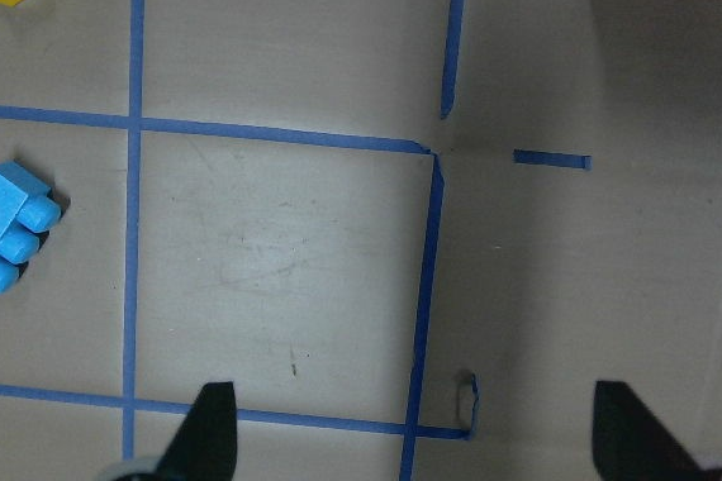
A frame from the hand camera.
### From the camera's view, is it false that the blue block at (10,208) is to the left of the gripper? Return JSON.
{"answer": "no"}

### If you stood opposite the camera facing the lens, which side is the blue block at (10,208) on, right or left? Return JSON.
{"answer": "right"}

